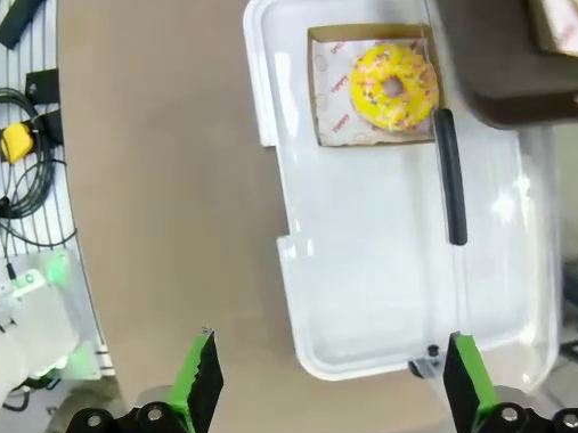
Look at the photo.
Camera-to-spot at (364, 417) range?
19.9 inches
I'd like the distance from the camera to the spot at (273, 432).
20.1 inches
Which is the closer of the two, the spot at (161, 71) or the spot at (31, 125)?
the spot at (161, 71)
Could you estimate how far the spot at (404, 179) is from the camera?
17.8 inches
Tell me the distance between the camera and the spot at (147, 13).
17.6 inches
